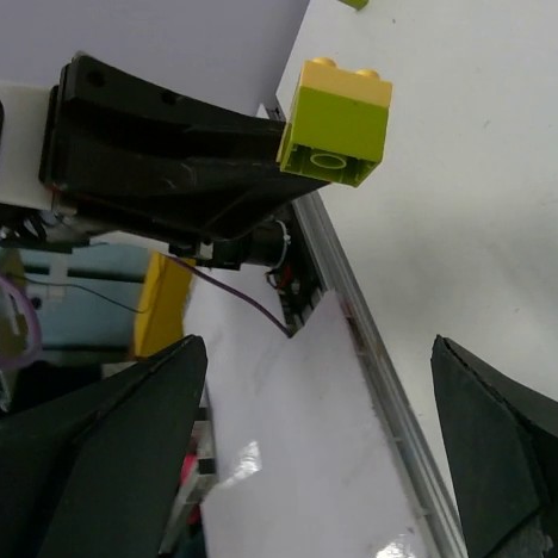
Fingertips to the yellow lego at <334, 136>: how far? I need it in centimetres. Use a full sentence.
=> The yellow lego at <334, 136> sits 6.9 centimeters from the gripper's fingertips.
